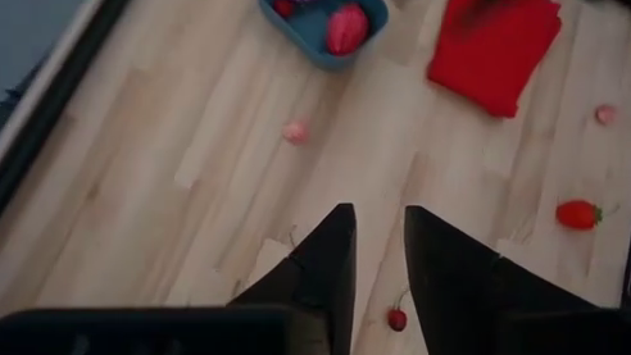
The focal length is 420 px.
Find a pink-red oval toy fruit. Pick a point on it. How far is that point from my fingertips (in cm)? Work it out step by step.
Where the fingertips would meet: pixel (379, 229), depth ≈ 11.0 cm
Pink-red oval toy fruit: pixel (348, 24), depth ≈ 49.2 cm
Ahead = object depth - fingertip depth = 49.2 - 11.0 = 38.2 cm
Right of the fingertips ≈ -0.2 cm
Down from the fingertips ≈ -17.5 cm
Total distance = sqrt(ahead^2 + right^2 + down^2) = sqrt(38.2^2 + (-0.2)^2 + (-17.5)^2) = 42.0 cm
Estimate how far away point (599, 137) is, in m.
0.60
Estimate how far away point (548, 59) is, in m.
0.61
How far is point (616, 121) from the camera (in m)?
0.61
